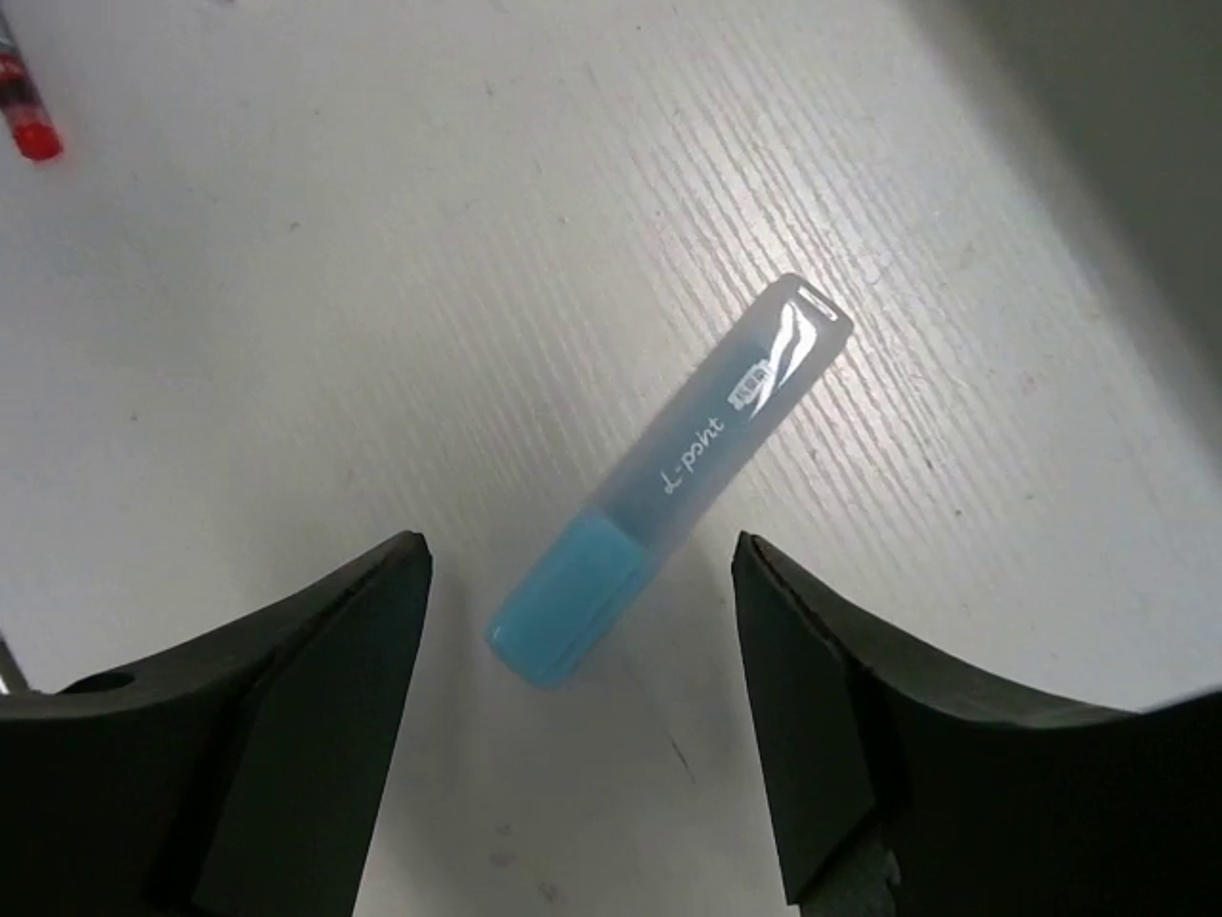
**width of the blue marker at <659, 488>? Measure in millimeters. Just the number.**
23

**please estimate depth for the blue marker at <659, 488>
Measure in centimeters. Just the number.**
17.8

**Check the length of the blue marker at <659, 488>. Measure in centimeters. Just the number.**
11.8

